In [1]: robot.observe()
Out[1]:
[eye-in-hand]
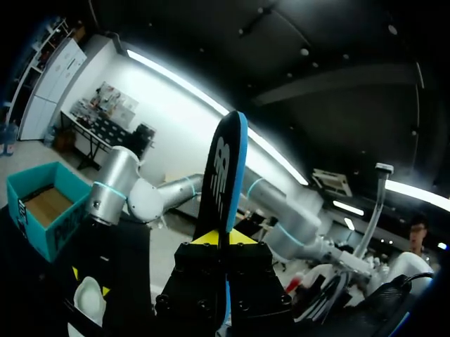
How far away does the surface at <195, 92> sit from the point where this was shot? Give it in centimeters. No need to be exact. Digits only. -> 262
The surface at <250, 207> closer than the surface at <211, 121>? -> no
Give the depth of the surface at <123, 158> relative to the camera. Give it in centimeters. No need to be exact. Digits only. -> 29
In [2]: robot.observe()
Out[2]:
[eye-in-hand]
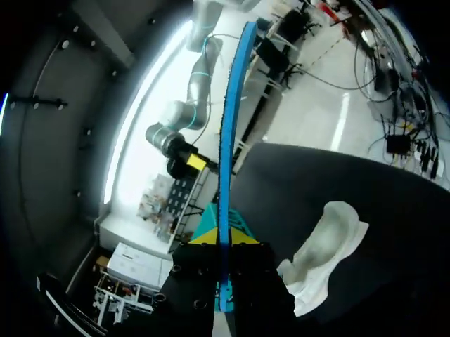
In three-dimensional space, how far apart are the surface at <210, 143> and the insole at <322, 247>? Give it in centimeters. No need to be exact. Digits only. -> 297
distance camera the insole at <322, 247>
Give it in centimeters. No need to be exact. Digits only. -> 20
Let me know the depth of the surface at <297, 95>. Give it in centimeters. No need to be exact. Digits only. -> 195
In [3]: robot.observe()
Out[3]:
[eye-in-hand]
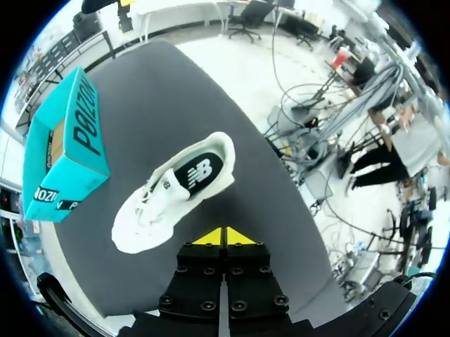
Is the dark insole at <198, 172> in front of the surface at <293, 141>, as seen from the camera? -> yes
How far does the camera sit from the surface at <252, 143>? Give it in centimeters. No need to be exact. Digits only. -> 34
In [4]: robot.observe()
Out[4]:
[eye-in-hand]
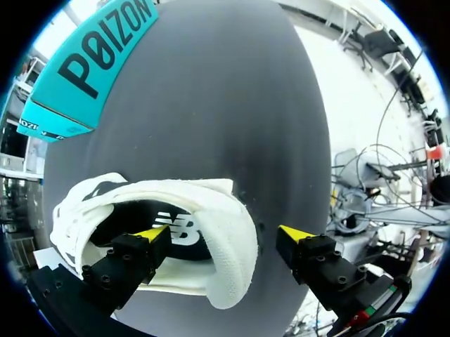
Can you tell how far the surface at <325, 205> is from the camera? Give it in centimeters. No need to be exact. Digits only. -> 16
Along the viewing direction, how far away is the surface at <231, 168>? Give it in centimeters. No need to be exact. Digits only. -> 17
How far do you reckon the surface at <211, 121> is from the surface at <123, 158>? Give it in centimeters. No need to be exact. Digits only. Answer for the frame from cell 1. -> 307
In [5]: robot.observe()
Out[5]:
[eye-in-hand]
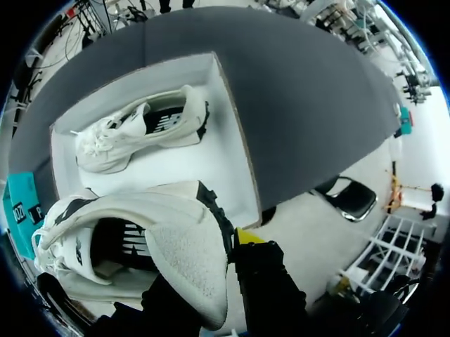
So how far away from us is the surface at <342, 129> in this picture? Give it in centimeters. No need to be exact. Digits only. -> 38
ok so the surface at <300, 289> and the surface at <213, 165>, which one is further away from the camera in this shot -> surface at <300, 289>
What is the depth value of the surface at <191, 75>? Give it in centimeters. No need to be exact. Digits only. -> 24
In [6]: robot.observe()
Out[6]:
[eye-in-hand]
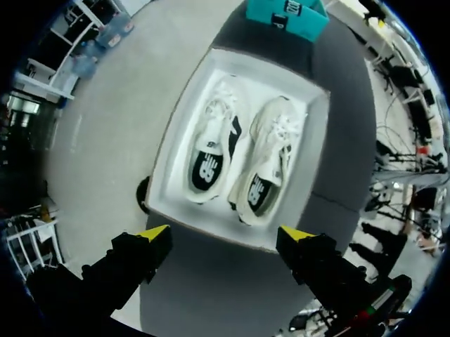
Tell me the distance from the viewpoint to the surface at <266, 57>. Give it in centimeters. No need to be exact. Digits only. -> 34
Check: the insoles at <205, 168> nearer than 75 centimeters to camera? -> yes
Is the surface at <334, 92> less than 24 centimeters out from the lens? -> no
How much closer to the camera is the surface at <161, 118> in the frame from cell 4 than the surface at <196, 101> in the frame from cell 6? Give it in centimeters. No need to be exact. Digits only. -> 15
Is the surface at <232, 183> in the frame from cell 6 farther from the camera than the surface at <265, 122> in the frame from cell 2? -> no
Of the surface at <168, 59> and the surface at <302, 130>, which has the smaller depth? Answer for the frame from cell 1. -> surface at <168, 59>
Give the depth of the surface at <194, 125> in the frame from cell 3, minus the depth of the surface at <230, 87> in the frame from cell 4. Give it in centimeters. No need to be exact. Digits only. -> 16
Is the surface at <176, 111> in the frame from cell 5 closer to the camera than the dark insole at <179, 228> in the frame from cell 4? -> no
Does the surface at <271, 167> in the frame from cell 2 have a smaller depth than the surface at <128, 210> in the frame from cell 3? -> no
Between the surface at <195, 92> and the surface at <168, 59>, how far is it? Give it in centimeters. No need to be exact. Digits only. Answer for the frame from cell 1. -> 103
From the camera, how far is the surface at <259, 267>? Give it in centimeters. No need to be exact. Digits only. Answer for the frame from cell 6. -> 36
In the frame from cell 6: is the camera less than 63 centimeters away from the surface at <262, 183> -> yes
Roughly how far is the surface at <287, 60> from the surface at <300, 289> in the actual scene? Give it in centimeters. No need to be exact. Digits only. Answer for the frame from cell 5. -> 252
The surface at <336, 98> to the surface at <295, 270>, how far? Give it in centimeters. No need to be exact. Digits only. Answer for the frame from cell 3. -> 265
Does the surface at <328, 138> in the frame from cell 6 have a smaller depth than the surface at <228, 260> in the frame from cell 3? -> no
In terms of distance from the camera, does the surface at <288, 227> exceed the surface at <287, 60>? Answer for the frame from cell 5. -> yes
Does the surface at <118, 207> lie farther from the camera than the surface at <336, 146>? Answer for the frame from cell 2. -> yes
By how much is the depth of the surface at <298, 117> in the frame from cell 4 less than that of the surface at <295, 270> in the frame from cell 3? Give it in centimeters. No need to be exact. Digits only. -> 10
